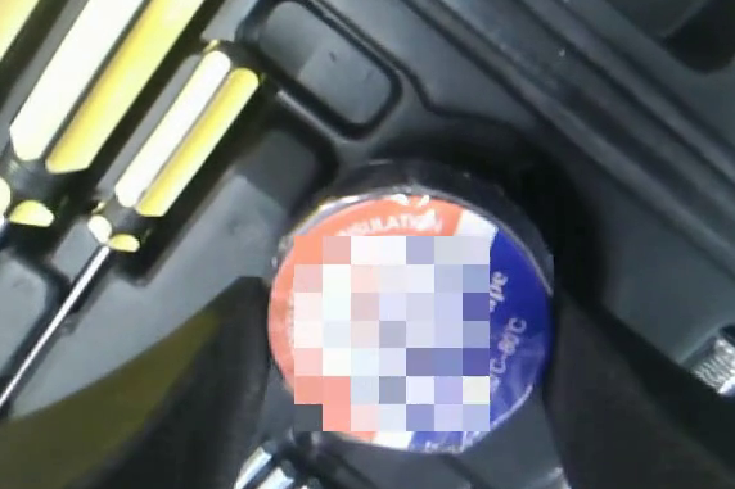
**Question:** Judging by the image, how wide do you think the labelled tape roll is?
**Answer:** roughly 4.9 centimetres

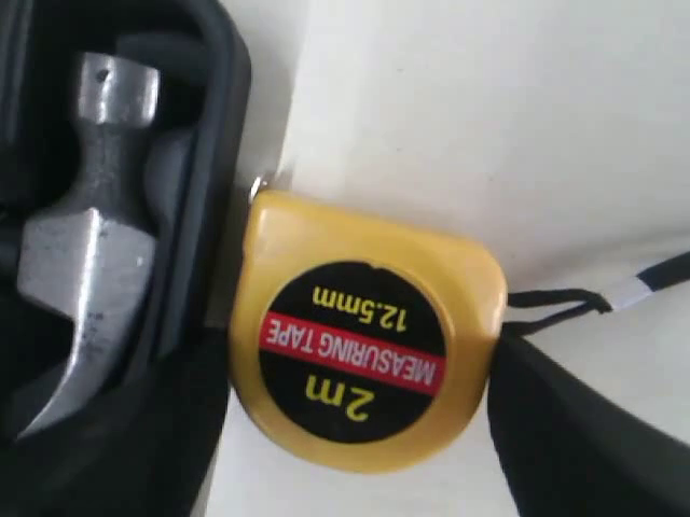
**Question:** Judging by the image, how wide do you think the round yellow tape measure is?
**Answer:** roughly 5.5 centimetres

